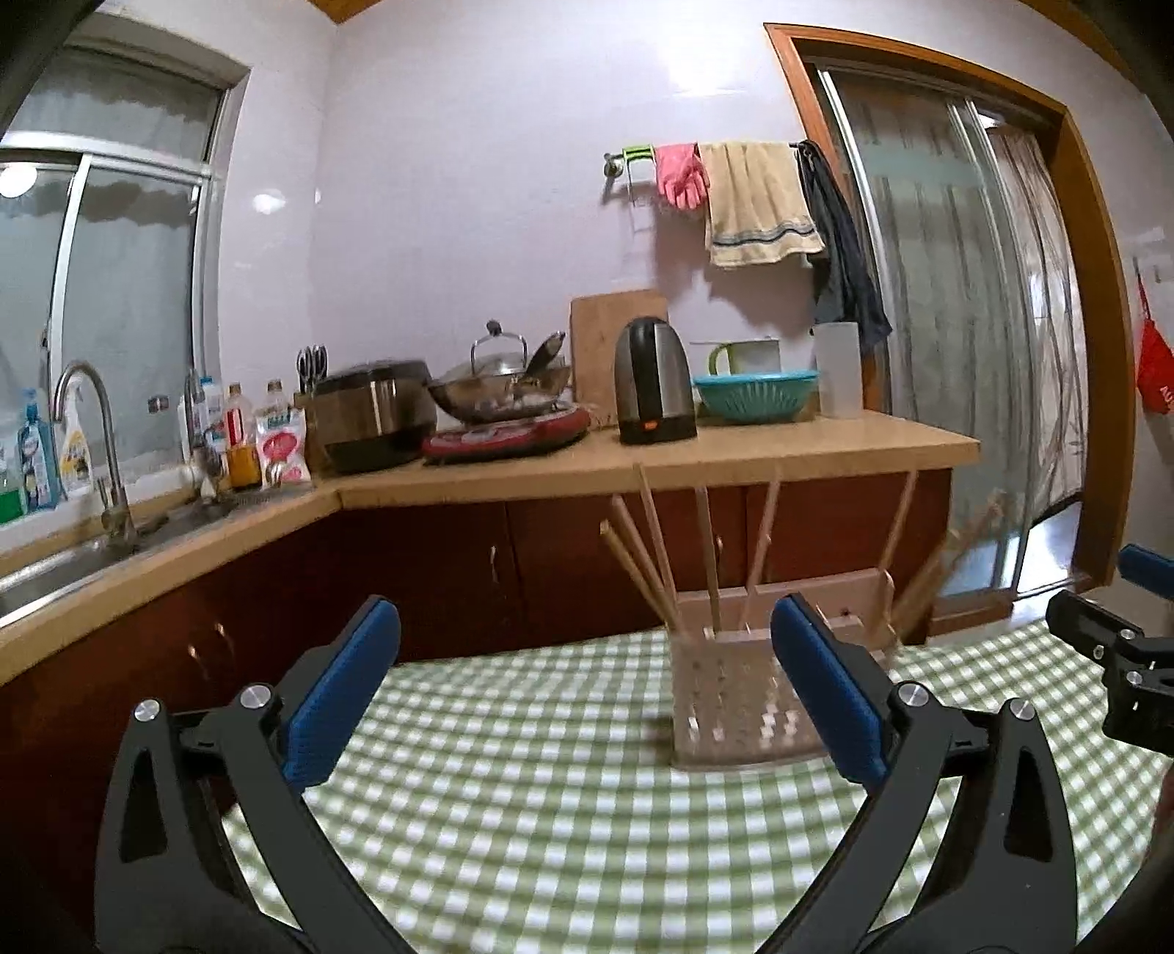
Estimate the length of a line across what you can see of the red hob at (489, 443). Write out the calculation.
True size: about 35.3 cm
Edges: (423, 456), (589, 424)
Size in the image = sqrt((589 - 423)^2 + (456 - 424)^2) = 169 px
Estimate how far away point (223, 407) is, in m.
0.880
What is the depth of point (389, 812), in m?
0.276
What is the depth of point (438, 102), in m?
1.094
